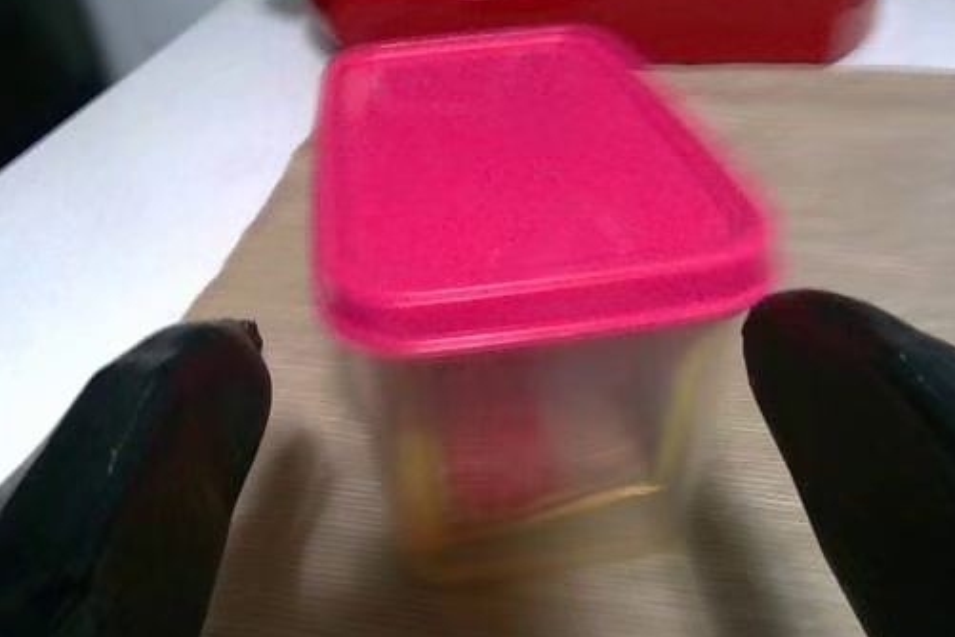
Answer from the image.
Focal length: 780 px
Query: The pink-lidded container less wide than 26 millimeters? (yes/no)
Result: no
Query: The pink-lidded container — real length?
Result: around 112 millimeters
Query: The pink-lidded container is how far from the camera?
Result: around 110 millimeters
